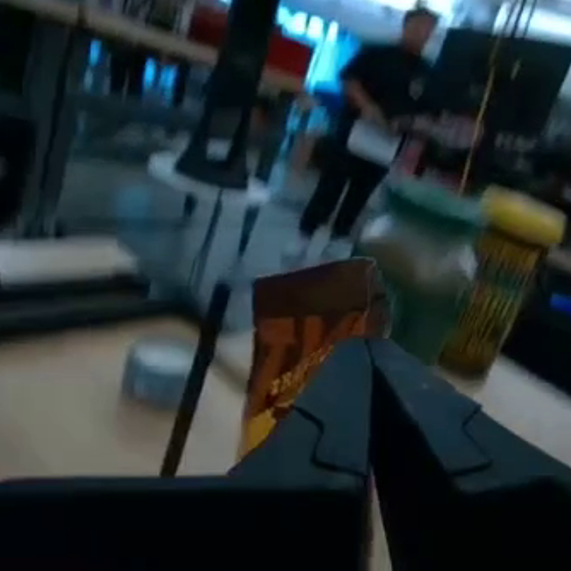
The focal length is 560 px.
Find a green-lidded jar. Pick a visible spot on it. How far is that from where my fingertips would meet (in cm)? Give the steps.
Where the fingertips would meet: at (368, 361), depth: about 10.9 cm
Green-lidded jar: at (417, 238), depth: about 22.6 cm
Ahead = object depth - fingertip depth = 22.6 - 10.9 = 11.7 cm
Right of the fingertips: about 3.2 cm
Down from the fingertips: about -3.0 cm
Distance = sqrt(ahead^2 + right^2 + down^2) = sqrt(11.7^2 + 3.2^2 + (-3.0)^2) = 12.5 cm
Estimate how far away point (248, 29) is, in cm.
158.6
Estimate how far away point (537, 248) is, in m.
0.306
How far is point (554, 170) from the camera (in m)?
2.523
